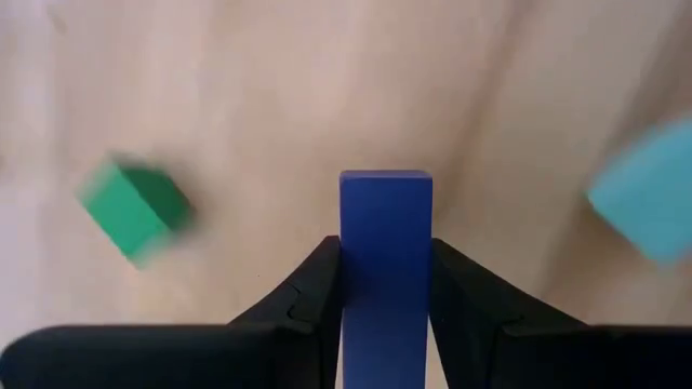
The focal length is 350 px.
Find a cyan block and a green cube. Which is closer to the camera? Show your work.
Cyan block: pixel (649, 205), depth ≈ 10.5 cm
Green cube: pixel (136, 211), depth ≈ 14.7 cm
Depths: 10.5 < 14.7
Closer to the camera: cyan block
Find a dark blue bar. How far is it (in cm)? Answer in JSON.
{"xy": [385, 226], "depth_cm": 9.3}
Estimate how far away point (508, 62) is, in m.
0.120
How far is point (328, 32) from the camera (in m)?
0.131
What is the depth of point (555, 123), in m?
0.121
